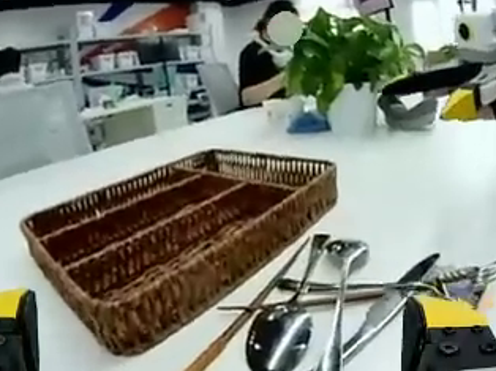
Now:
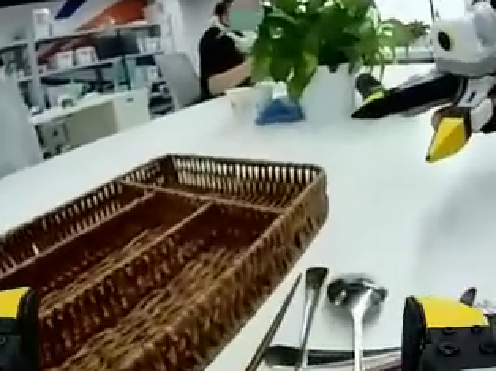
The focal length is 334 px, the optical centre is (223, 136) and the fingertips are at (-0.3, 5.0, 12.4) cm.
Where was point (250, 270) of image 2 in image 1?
[270, 223]
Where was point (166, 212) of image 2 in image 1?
[210, 189]
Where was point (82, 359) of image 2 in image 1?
[140, 282]
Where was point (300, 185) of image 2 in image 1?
[316, 175]
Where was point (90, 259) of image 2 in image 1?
[146, 219]
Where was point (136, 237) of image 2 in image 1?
[185, 206]
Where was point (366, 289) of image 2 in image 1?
[359, 247]
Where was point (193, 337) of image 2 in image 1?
[227, 267]
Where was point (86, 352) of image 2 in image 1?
[142, 279]
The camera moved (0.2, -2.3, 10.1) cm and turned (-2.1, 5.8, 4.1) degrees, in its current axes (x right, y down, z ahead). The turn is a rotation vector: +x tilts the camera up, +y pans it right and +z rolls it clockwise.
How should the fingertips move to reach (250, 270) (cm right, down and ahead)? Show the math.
In image 1: (270, 223)
Lens distortion: too large to triangulate
Depth ≈ 21.7 cm
Right of the camera ≈ 1.9 cm
Down from the camera ≈ 9.3 cm
From the fingertips = (right, down, depth) - fingertips = (1.9, 9.3, 21.7) - (-0.3, 5.0, 12.4) = (2.2, 4.3, 9.3) cm
Between the fingers? no
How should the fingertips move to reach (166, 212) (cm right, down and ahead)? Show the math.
In image 1: (210, 189)
Lens distortion: small
Corrected for the turn = (210, 189) rotated by (2.1, -5.8, -4.1) degrees = (179, 179)
Parallax in y = 179 - 212 = -33 px
Pixels from centre = 179 - 136 = 43 px
Depth = (focal length * move down - pixels from centre * move ahead) / parallax = (334 * (-2.3) - 43 * 10.1) / (-33) = (-768.2 - 434.3) / (-33) = -1202.5 / (-33) = 36.4 cm
Right of the camera ≈ -6.3 cm
Down from the camera ≈ 8.5 cm
From the fingertips = (right, down, depth) - fingertips = (-6.3, 8.5, 36.4) - (-0.3, 5.0, 12.4) = (-6.0, 3.5, 24.0) cm
Between the fingers? no
